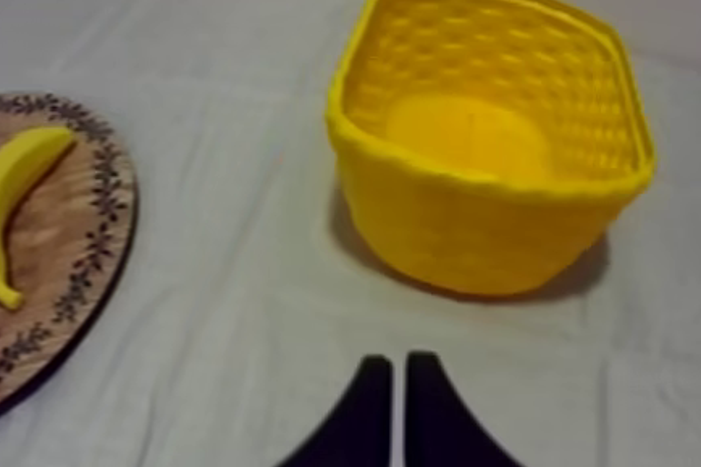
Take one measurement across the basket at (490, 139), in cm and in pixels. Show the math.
Physical size ≈ 17.0 cm
Edges: (331, 88), (642, 191)
Apparent size = sqrt((642 - 331)^2 + (191 - 88)^2) = 328 px
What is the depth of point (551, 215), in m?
0.308
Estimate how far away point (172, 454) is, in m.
0.292
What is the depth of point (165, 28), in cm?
52.2
